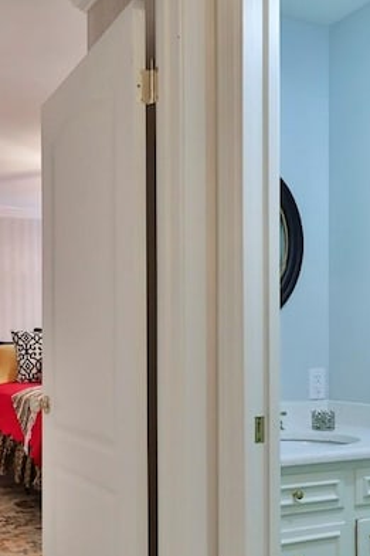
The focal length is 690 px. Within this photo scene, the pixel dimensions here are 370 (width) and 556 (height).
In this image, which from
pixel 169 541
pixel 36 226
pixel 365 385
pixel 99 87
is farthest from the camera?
pixel 36 226

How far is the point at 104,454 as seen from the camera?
196 centimetres

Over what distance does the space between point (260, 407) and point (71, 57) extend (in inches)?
87.0

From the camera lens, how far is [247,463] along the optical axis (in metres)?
1.61

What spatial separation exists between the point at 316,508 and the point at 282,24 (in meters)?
2.02

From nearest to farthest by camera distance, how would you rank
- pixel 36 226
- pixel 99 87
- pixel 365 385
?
pixel 99 87 < pixel 365 385 < pixel 36 226

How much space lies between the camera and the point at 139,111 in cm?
187

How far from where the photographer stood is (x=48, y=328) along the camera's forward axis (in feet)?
8.09

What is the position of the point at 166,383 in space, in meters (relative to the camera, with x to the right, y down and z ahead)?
(-0.05, 0.27, 1.73)

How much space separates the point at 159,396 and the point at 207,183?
549 mm

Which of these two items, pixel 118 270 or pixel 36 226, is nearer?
pixel 118 270

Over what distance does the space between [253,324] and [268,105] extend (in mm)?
529

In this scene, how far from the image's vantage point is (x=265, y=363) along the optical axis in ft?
5.52

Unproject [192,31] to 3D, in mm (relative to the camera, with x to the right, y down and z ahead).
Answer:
(11, -590, 1810)

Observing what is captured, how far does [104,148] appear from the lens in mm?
2039

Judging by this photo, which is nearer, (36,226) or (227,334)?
(227,334)

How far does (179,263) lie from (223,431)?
1.41 feet

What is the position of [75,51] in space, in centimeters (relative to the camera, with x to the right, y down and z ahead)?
(-50, -99, 323)

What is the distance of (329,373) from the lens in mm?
2982

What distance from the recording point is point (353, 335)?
2.91 meters

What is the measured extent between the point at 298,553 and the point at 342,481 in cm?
27

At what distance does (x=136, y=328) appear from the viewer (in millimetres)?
1810
